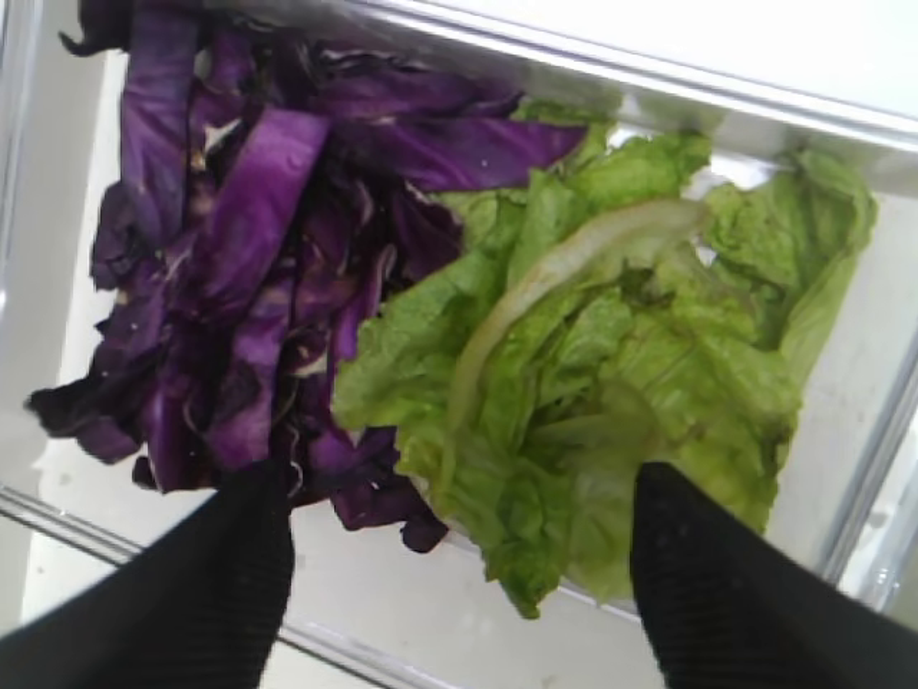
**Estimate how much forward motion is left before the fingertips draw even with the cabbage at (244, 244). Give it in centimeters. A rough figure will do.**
7 cm

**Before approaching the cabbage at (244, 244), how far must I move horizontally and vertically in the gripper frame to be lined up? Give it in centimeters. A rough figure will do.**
left 5 cm, up 3 cm

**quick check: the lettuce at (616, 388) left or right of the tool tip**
right

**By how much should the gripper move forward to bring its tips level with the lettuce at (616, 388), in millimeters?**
45 mm

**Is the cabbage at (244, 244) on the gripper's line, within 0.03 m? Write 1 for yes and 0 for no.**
0

